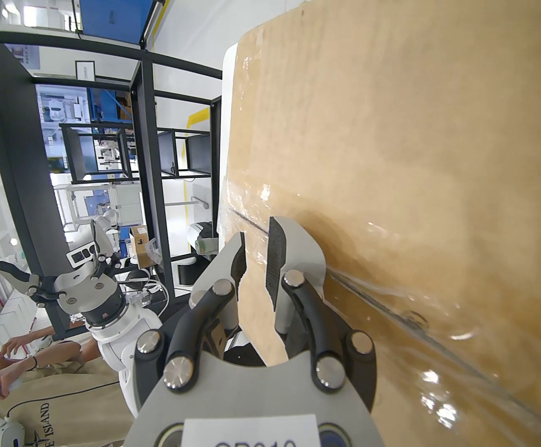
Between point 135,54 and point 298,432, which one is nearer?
point 298,432

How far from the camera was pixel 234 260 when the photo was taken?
4.11 inches

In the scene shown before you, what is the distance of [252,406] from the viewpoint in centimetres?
5.4

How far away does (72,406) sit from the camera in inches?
24.38

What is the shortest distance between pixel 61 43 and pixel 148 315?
0.614 meters

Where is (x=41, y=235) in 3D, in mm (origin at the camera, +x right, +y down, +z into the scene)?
(-600, 29, 522)

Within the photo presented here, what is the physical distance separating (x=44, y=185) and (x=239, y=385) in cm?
85.9

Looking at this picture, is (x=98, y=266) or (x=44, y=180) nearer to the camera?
(x=98, y=266)

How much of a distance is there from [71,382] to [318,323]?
1.056 meters

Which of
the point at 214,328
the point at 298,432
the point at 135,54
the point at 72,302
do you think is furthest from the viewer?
the point at 135,54

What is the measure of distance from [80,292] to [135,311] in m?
0.101

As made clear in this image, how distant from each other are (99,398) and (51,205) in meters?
0.648

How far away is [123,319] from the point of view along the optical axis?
0.340m

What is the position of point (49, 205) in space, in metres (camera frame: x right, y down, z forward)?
(-0.668, -0.060, 0.608)

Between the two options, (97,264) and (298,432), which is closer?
(298,432)

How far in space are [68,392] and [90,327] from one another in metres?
0.647

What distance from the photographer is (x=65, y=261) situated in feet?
2.173

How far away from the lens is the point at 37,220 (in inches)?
20.21

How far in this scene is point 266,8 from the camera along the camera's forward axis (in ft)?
3.582

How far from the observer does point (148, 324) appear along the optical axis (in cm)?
38.2

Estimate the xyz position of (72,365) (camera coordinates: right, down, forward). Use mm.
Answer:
(-704, 515, 711)

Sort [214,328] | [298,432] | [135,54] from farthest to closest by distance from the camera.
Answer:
[135,54]
[214,328]
[298,432]

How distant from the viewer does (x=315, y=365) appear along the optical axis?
0.192ft
